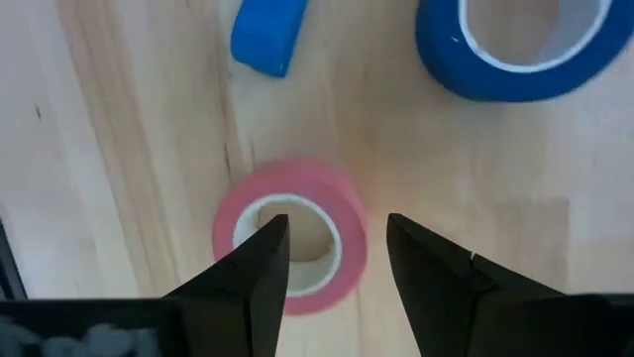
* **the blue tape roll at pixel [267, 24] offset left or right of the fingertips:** 28mm to the left
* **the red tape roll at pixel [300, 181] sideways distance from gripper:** 17mm to the left
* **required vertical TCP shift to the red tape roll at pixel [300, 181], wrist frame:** 10mm up
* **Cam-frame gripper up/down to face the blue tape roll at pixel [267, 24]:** up
